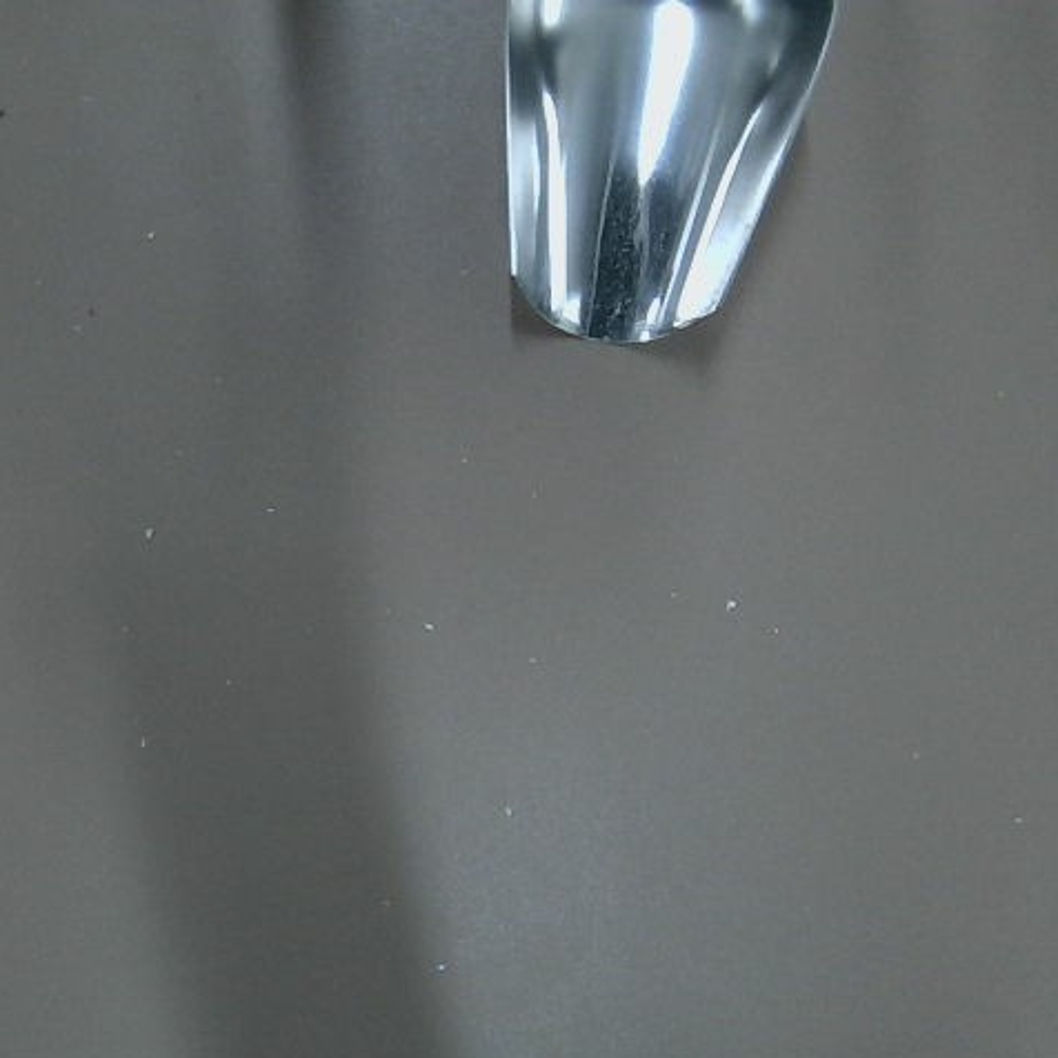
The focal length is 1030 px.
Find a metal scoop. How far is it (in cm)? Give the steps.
Pixel: (652, 110)
Endpoints: (510, 171), (779, 171)
Apparent size = 779 - 510 = 269 px
Actual size ~ 8.4 cm
Distance from the camera = focal length * actual size / apparent size = 1030 * 8.4 / 269 = 32.2 cm
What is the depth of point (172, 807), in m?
0.362
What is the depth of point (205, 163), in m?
0.356
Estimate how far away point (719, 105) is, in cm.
31.9
